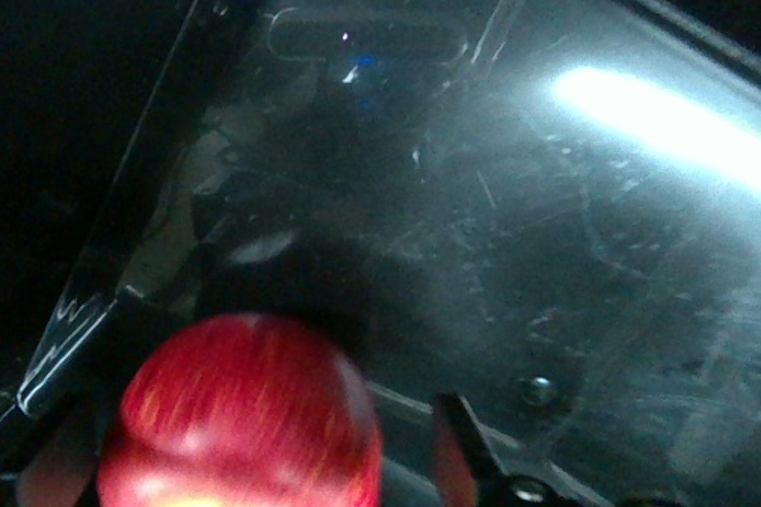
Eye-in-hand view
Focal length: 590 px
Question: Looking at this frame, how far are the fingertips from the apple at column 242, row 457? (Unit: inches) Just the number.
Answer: 1.7

